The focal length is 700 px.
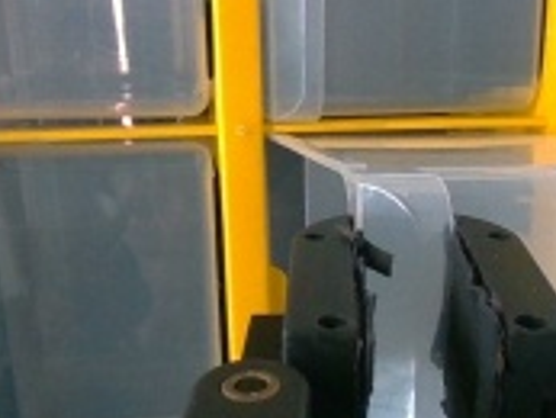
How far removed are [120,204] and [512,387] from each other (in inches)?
5.37

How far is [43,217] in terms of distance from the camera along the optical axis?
18.8 cm

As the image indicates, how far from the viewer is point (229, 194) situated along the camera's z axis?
19.0cm

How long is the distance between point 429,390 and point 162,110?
118mm

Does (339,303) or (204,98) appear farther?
(204,98)

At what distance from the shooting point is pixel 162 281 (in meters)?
0.20

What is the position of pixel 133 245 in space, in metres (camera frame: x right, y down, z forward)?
(-0.039, 0.010, 0.193)

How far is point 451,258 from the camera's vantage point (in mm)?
96

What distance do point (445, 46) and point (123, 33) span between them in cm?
8.6

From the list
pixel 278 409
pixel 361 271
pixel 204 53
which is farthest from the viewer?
pixel 204 53

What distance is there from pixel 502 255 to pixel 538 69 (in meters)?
0.13

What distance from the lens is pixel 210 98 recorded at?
0.19m

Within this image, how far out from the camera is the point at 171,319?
0.20 meters

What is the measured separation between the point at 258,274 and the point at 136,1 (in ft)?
0.25

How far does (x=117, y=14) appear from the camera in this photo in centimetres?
18.3

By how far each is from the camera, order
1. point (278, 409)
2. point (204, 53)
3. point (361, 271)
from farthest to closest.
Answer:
1. point (204, 53)
2. point (361, 271)
3. point (278, 409)

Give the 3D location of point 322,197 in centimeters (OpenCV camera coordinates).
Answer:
(1.3, -0.3, 19.0)

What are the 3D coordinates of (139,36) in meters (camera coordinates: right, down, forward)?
(-0.035, -0.043, 0.184)

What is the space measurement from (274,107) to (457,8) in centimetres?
5.9

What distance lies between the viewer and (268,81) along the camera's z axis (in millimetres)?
185

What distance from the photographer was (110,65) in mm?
185

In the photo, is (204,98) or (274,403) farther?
(204,98)

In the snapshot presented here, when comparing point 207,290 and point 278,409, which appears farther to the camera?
point 207,290
